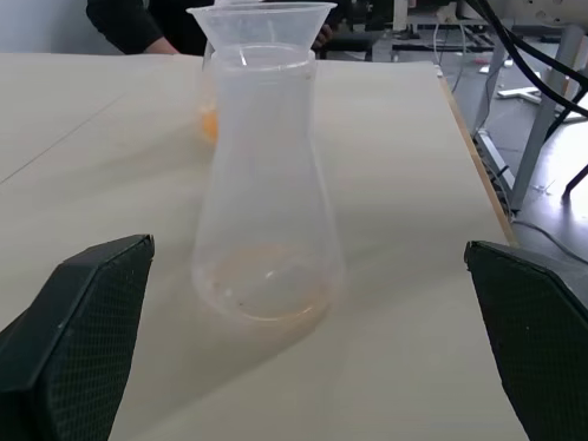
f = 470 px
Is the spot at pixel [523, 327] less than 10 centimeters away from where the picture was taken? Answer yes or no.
Yes.

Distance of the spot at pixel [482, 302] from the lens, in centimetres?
9.8

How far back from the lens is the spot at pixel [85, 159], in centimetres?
41.9

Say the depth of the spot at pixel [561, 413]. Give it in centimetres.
7.0

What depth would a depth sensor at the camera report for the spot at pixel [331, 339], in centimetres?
23.9

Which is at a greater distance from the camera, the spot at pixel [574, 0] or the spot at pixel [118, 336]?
spot at pixel [574, 0]

